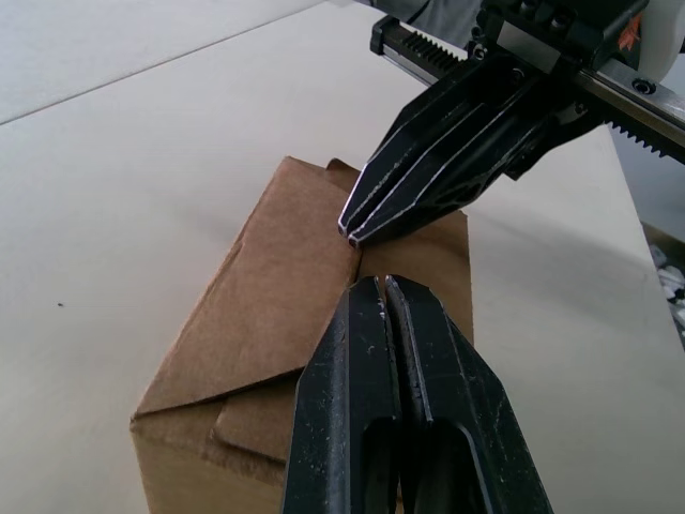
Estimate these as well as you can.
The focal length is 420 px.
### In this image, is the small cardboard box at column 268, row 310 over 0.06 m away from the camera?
Yes.

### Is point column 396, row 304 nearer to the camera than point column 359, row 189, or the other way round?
point column 396, row 304

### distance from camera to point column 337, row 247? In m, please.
0.11

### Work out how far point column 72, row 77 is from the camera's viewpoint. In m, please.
0.25

